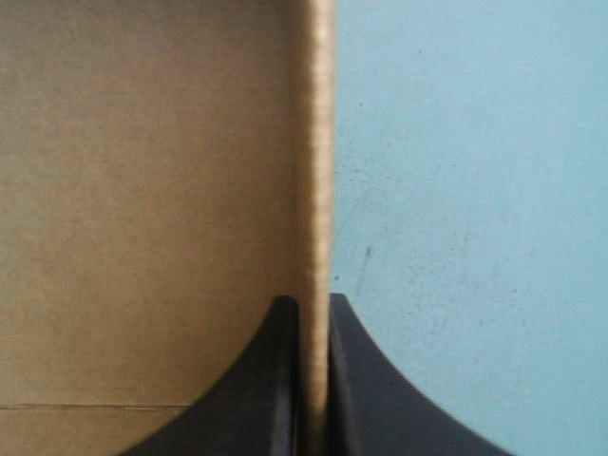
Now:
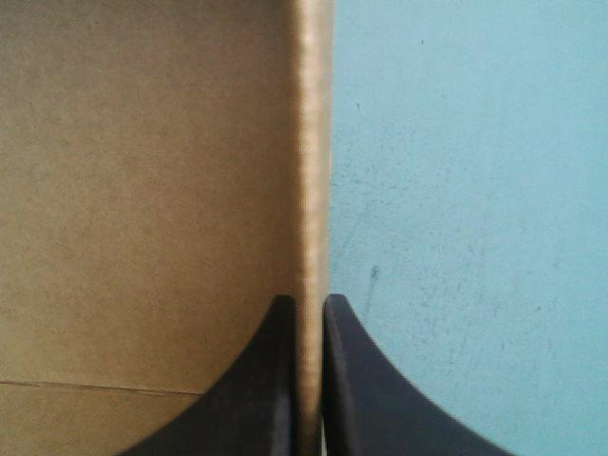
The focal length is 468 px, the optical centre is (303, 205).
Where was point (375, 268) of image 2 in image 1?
[369, 247]
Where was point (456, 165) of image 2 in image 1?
[445, 161]
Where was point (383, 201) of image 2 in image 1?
[379, 189]
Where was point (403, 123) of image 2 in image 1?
[399, 122]
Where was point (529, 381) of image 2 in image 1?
[503, 354]
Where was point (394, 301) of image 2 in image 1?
[385, 277]
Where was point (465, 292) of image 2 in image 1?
[449, 272]
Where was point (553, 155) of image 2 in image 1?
[533, 156]
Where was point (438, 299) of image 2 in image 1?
[424, 278]
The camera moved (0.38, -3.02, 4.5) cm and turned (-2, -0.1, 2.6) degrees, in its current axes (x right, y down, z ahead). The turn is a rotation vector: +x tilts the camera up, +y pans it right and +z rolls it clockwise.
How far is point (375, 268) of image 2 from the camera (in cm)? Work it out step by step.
In image 1: (369, 247)
Lens distortion: small
Corrected for the turn = (369, 247) rotated by (2, 0.1, -2.6) degrees = (371, 228)
Shift in y = 228 - 268 = -40 px
Pixels from centre = 228 - 205 = 23 px
Depth = (focal length * move down - pixels from centre * move ahead) / shift = (468 * (-3.02) - 23 * 4.5) / (-40) = (-1413.36 - 103.5) / (-40) = -1516.86 / (-40) = 37.9 cm
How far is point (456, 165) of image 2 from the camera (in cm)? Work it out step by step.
In image 1: (445, 161)
Lens distortion: small
Corrected for the turn = (445, 161) rotated by (2, 0.1, -2.6) degrees = (444, 138)
Shift in y = 138 - 165 = -27 px
Pixels from centre = 138 - 205 = -67 px
Depth = (focal length * move down - pixels from centre * move ahead) / shift = (468 * (-3.02) - (-67) * 4.5) / (-27) = (-1413.36 - (-301.5)) / (-27) = -1111.86 / (-27) = 41.2 cm
